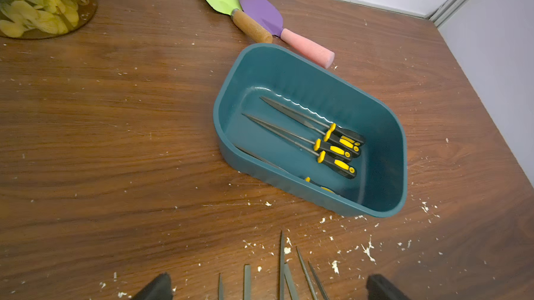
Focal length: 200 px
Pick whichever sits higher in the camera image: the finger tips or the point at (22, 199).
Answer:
the point at (22, 199)
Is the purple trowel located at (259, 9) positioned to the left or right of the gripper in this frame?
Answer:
left
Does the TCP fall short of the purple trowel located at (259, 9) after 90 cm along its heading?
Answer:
no
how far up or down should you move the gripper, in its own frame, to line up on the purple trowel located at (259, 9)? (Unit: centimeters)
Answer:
up 16.2 cm
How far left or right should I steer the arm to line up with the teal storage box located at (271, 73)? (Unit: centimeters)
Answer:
right 0.7 cm
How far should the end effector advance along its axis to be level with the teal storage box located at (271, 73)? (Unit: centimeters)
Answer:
24.4 cm
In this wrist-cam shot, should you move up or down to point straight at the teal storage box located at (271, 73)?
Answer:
up
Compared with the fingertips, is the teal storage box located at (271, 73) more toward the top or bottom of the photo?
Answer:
top
